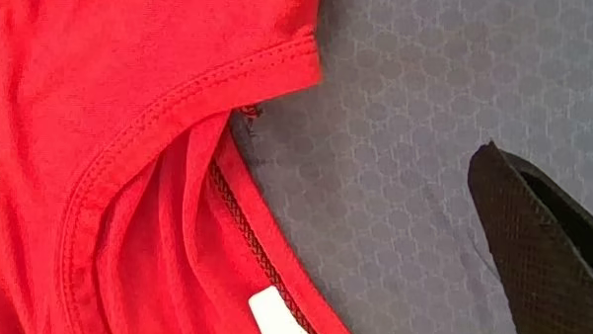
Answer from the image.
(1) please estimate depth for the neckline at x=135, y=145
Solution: 0.194m
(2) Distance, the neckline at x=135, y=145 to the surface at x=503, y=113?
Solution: 0.109m
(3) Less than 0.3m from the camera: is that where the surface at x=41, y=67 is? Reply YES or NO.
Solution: YES
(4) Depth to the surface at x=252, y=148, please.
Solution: 0.213m
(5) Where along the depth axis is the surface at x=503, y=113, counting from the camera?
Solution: 0.197m
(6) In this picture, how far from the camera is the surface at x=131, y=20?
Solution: 0.194m
